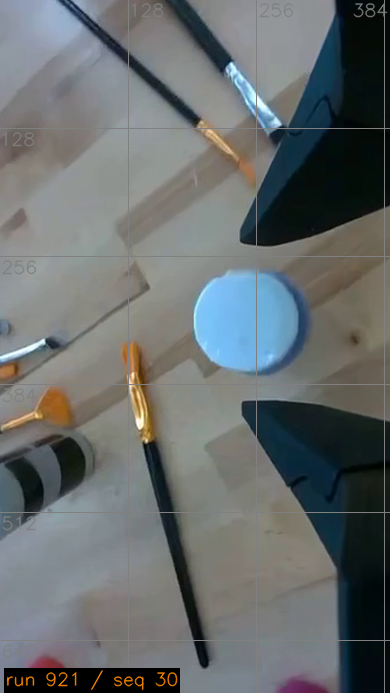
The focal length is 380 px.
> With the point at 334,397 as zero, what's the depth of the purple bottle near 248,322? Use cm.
-8.9 centimetres
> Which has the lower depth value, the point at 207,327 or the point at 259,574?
the point at 207,327
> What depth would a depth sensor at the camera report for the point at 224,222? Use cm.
19.5 centimetres
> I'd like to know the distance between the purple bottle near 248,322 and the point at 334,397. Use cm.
10.9 centimetres
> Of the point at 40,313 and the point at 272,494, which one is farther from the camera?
the point at 40,313
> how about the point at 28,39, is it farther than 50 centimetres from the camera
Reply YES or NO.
NO
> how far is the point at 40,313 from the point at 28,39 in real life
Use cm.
16.0 centimetres
